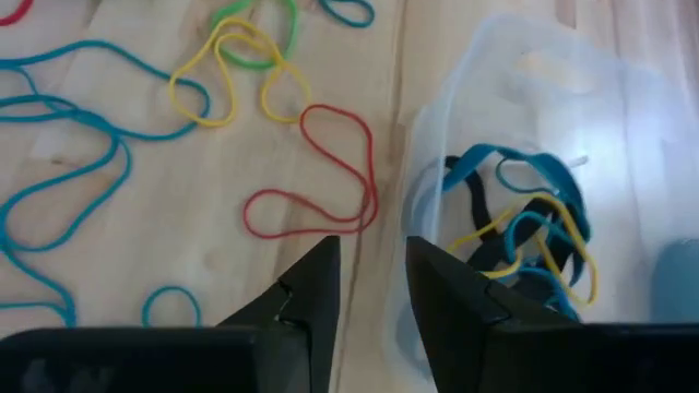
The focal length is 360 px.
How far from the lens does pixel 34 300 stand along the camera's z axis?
0.161 m

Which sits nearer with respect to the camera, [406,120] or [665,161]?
[406,120]

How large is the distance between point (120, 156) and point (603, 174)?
0.337 m

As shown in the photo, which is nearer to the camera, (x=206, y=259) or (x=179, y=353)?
(x=179, y=353)

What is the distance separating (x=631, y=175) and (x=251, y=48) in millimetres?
311

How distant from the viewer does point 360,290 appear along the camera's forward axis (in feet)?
0.669

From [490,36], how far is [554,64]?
0.205 ft

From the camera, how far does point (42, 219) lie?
17.0 centimetres

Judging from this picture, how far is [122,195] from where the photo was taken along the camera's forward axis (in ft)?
0.599

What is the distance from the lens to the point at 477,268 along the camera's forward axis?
7.75 inches

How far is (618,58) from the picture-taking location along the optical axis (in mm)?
325

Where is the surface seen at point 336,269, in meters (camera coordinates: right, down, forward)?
(-0.003, 0.018, 0.085)

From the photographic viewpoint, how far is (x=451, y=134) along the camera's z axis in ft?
0.817

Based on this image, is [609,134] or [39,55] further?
[609,134]

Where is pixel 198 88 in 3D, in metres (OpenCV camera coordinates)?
(-0.087, -0.062, 0.207)

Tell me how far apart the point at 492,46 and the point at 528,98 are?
0.167 ft

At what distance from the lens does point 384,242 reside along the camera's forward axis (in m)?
0.215

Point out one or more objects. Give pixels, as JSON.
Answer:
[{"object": "red band", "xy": [362, 217]}]
